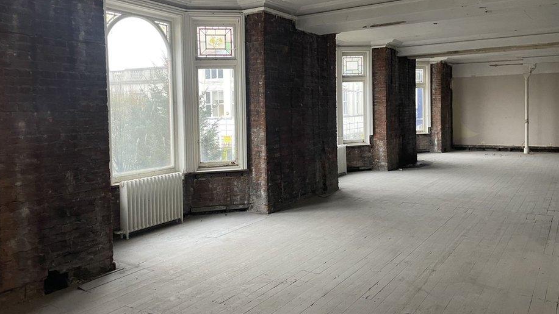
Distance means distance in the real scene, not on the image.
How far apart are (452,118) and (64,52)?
50.7 feet

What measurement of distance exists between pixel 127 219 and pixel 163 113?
1.63 meters

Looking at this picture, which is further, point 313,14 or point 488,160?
point 488,160

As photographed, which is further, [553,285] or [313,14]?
[313,14]

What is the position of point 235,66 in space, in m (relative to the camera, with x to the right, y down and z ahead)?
(-0.67, -1.40, 6.95)

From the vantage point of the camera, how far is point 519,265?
4.49 m

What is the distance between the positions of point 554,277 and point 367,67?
8010 millimetres

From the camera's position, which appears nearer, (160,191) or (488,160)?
(160,191)

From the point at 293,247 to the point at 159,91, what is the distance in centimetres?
294

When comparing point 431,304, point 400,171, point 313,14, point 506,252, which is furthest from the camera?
point 400,171

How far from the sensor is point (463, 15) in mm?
6662

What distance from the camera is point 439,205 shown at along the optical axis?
7.37 metres

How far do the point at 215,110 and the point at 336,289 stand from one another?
384 centimetres

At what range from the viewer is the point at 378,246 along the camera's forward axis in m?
5.22

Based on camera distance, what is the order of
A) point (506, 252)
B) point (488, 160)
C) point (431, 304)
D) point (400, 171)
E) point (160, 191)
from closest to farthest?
1. point (431, 304)
2. point (506, 252)
3. point (160, 191)
4. point (400, 171)
5. point (488, 160)

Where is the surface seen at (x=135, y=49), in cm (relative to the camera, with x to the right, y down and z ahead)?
(-191, -143, 598)

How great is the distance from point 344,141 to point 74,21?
27.3 feet

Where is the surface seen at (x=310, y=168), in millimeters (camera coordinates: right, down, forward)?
(544, 205, 8025)

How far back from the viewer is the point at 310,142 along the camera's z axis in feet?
26.2

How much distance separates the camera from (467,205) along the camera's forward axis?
7.30 m

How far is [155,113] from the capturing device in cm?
633

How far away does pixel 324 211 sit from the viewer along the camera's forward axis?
7.05 m

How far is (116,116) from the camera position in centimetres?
573
